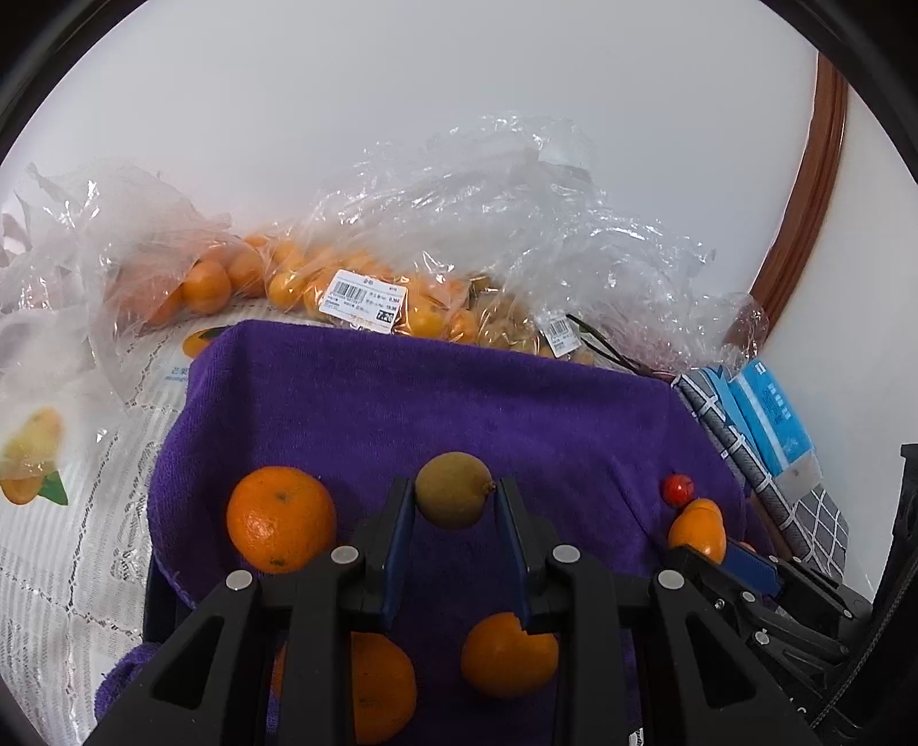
To crop this photo so the large orange @ [280, 520] is cut out but the small brownish-green fruit @ [454, 489] stays in, which side should be trimmed: right or left?
left

Were the wrist camera rolled upside down about its lens axis, would the small brownish-green fruit @ [454, 489] show up to the left or right of the large orange @ [280, 520]?
left

